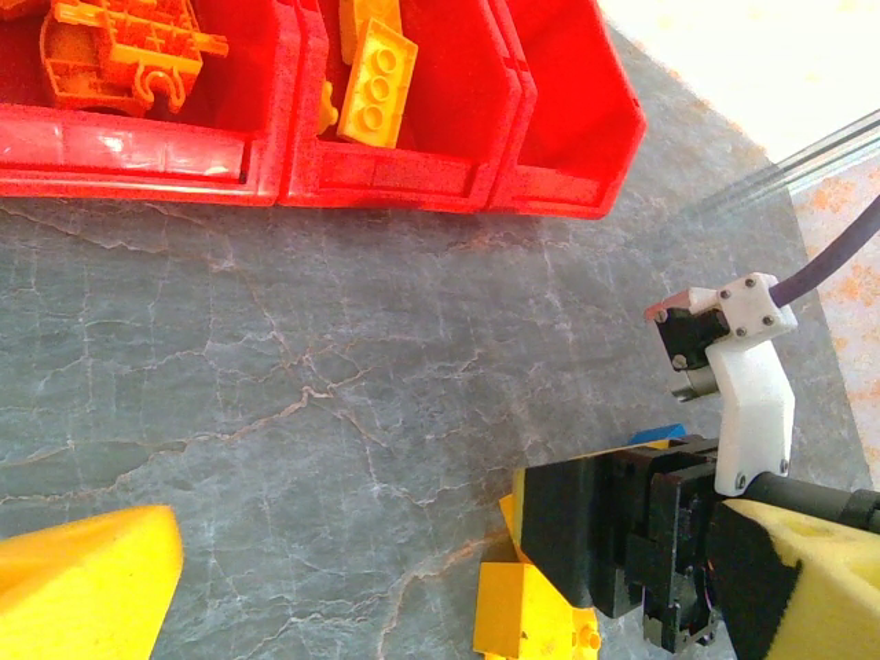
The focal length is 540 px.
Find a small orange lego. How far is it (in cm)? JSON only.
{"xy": [380, 79], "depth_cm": 29.0}
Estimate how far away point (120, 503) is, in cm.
18.7
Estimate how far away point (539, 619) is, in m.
0.235
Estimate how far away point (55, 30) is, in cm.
20.6
